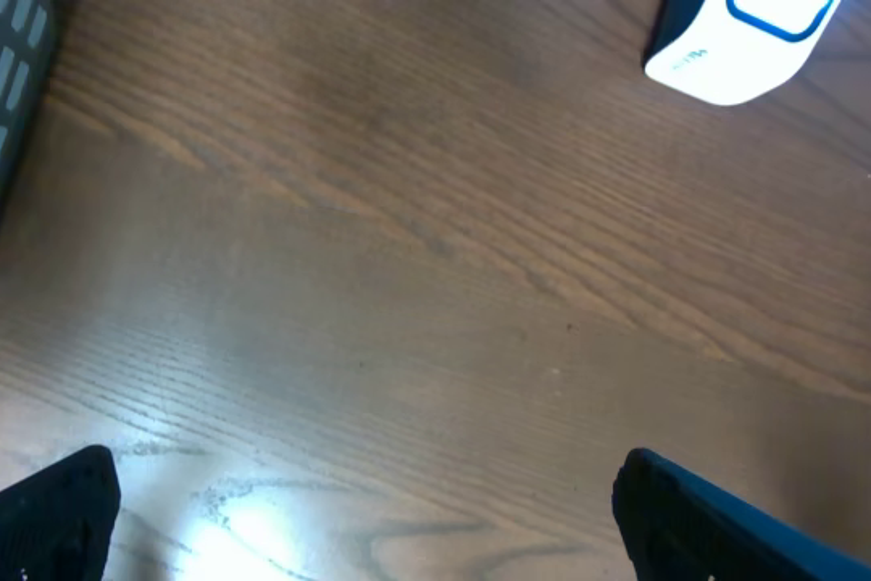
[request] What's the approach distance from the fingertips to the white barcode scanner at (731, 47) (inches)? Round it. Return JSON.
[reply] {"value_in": 13}
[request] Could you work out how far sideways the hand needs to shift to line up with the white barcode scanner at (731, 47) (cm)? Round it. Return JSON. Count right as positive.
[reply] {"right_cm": 25}
